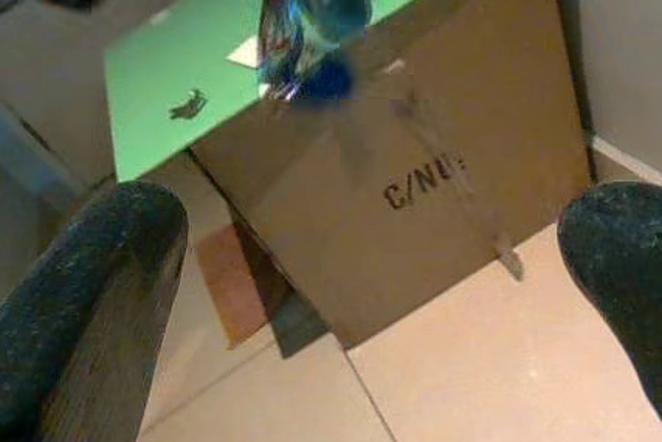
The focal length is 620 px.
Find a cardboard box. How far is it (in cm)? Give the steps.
Pixel: (382, 196)
Opposite edges: (268, 248), (567, 56)
Size in the image = sqrt((567 - 268)**2 + (248 - 56)**2) = 355 px
Physical size ~ 49.5 cm
Distance from the camera = focal length * physical size / size in the image = 620 * 49.5 / 355 = 86.5 cm
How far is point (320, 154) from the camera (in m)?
0.83
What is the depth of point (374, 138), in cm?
83.4
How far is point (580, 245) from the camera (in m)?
0.10
